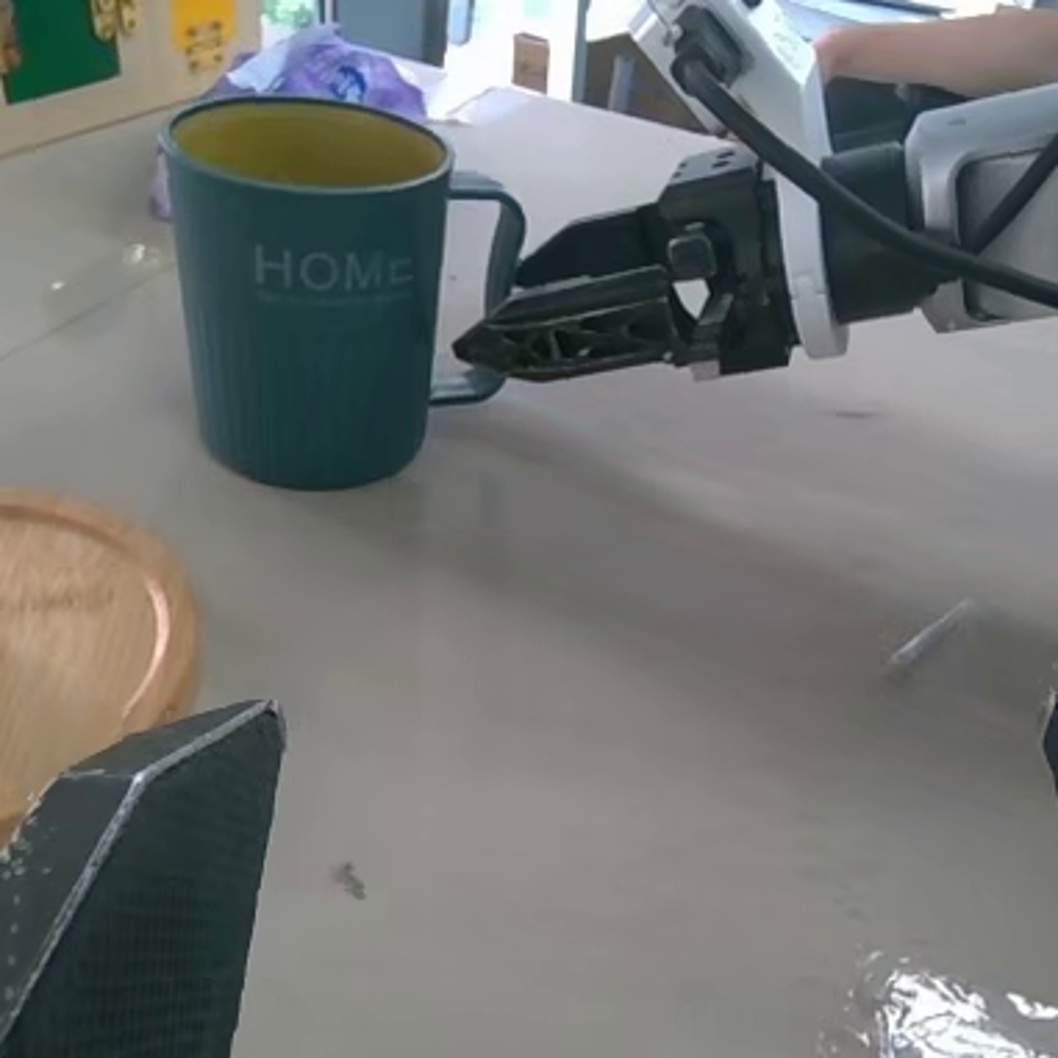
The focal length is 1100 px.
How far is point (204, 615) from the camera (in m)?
0.277
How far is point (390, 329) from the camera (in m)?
0.290
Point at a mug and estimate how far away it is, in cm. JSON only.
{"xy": [315, 281], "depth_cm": 27.3}
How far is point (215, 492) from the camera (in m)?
0.318
